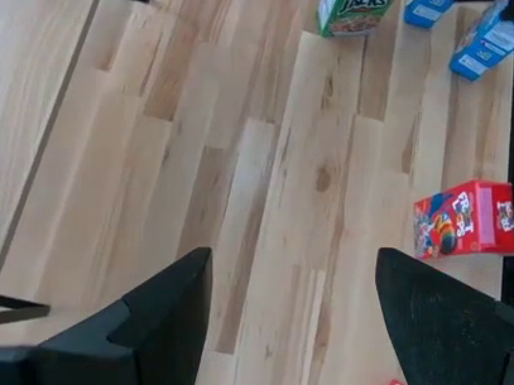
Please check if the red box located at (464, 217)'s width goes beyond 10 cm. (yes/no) no
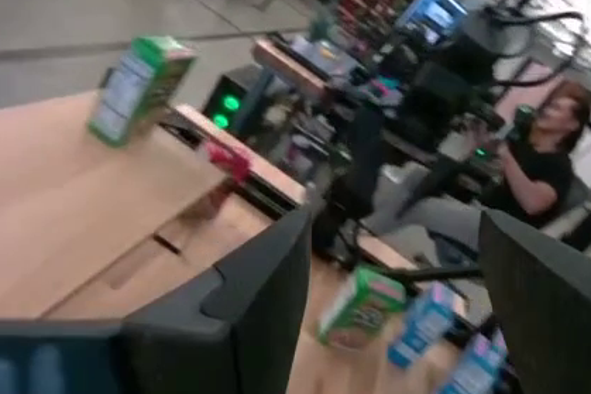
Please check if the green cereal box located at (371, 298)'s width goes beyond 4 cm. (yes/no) yes
